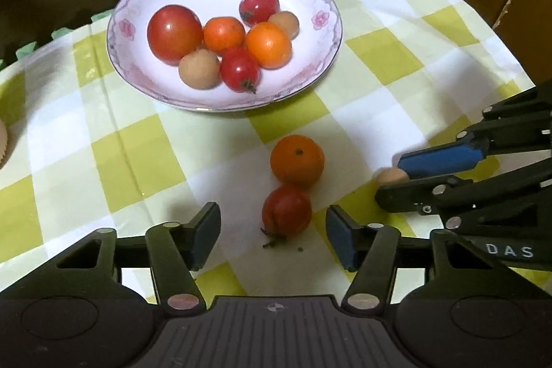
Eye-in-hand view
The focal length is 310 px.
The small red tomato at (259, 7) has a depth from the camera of 231 millimetres.
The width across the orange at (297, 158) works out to 33 millimetres.
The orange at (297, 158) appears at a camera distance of 180 millimetres.
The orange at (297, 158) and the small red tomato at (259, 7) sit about 132 millimetres from each other.
